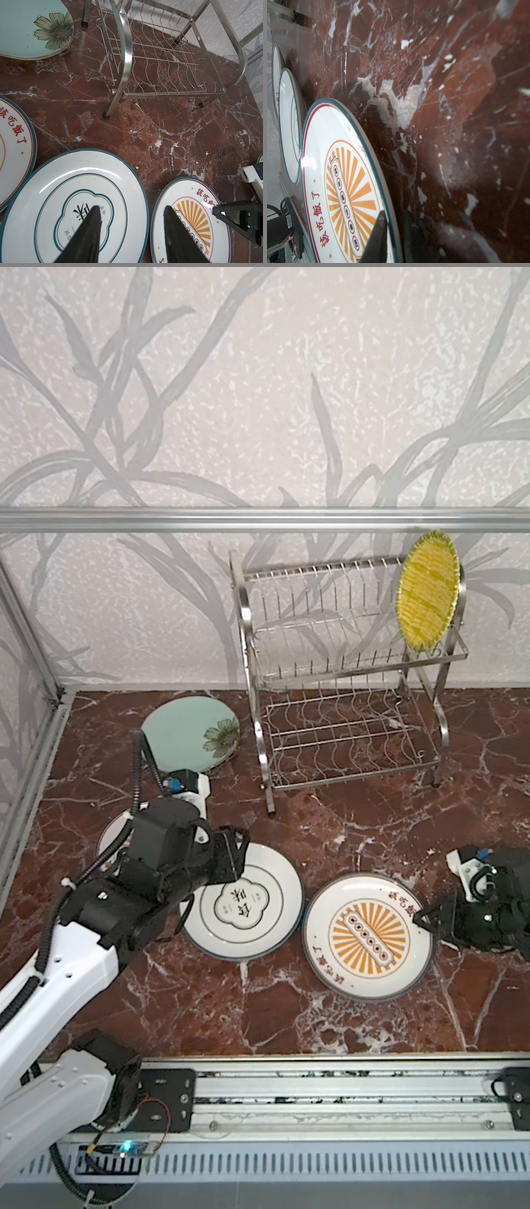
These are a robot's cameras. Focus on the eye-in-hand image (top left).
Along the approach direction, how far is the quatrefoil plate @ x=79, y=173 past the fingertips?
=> 5.0 in
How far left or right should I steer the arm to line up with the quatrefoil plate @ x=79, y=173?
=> 3.5 in to the left
